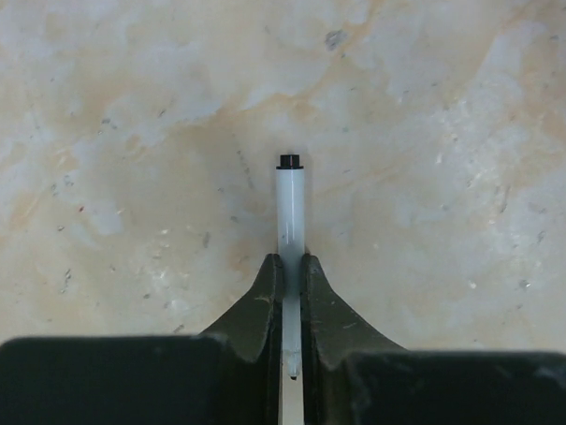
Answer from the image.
Q1. dist the marbled beige tabletop seen at (x=78, y=130) to the point at (x=410, y=222)?
[1] 24.7 centimetres [2] 12.9 centimetres
A1. 2

Q2. dist the point at (x=210, y=410) to the point at (x=452, y=70)?
[1] 21.7 centimetres [2] 5.2 centimetres [3] 13.5 centimetres [4] 8.4 centimetres
A2. 3

Q3. dist the point at (x=350, y=21) to the point at (x=137, y=148)?
[1] 16.7 centimetres [2] 8.9 centimetres
A3. 2

